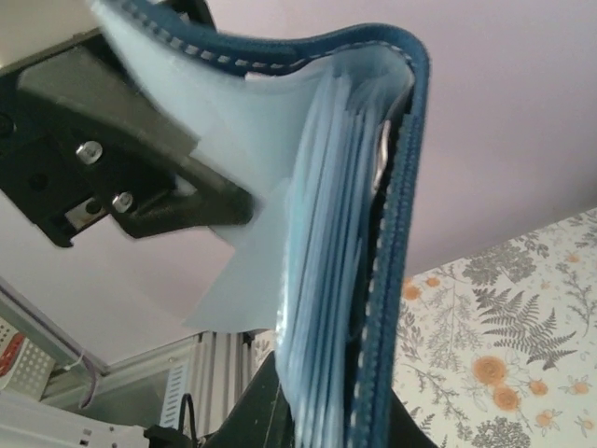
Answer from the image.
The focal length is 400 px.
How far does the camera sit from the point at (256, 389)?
0.07 meters

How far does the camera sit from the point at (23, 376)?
0.77 meters

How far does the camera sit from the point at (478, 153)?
0.60 meters

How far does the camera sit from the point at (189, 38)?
0.10 meters

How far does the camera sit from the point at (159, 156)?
0.11 meters

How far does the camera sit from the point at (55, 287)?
0.67 meters

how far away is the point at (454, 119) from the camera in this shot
0.57 meters

